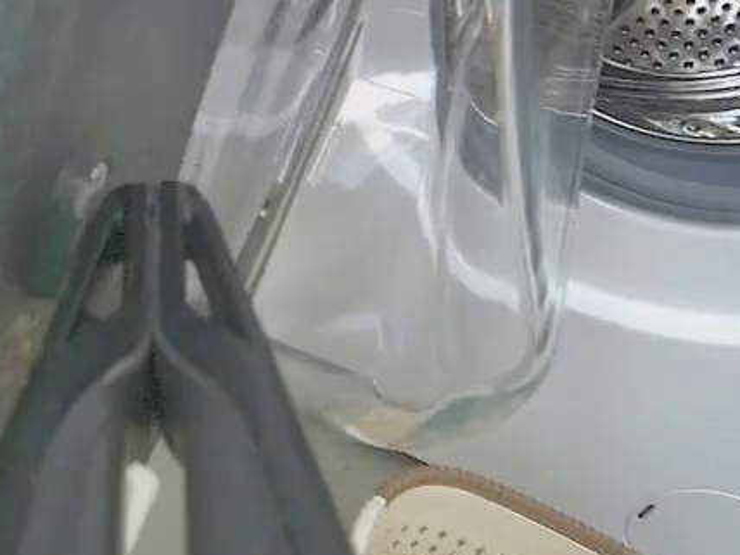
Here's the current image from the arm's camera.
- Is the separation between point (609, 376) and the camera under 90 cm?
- yep
